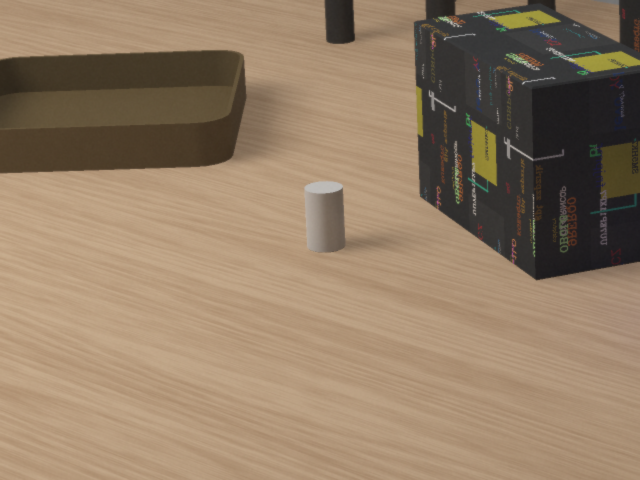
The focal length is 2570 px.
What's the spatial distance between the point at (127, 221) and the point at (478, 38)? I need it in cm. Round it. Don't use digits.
Eighteen centimetres

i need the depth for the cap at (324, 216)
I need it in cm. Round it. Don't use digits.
One hundred twelve centimetres

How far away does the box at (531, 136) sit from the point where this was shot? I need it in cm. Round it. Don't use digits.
One hundred six centimetres

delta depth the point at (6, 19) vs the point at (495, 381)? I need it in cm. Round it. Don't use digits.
Fifty-seven centimetres

